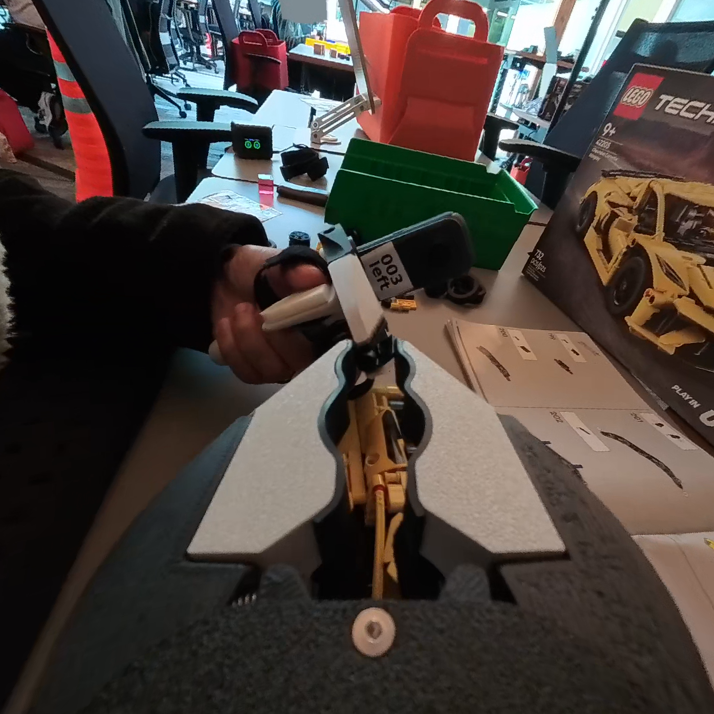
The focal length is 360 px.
Which of the green bin @ x=416, y=198 or the red bag @ x=430, y=85 is the shorter distance from the camera?
The green bin.
camera distance: the open instruction booklet @ x=556, y=394 less than pixel x=640, y=453?
No.
pixel x=416, y=80 or pixel x=591, y=128 nearer to camera
Pixel x=416, y=80.
